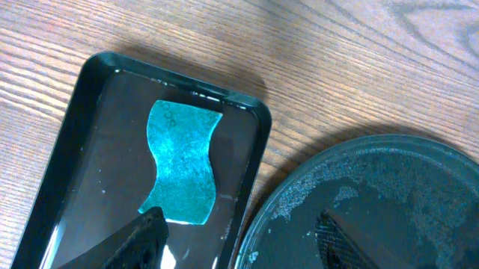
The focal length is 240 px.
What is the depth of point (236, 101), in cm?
26.0
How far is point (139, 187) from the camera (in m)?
0.260
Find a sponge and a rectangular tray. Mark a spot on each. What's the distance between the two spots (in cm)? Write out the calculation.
Sponge: pixel (182, 124), depth ≈ 24.1 cm
Rectangular tray: pixel (100, 172), depth ≈ 25.7 cm
Offset across the image ≈ 10.5 cm
Depth offset = 25.7 − 24.1 = 1.6 cm
Straight-line distance = √(offset across the image² + depth offset²) = √(10.5² + 1.6²) = 10.6 cm
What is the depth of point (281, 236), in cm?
27.4
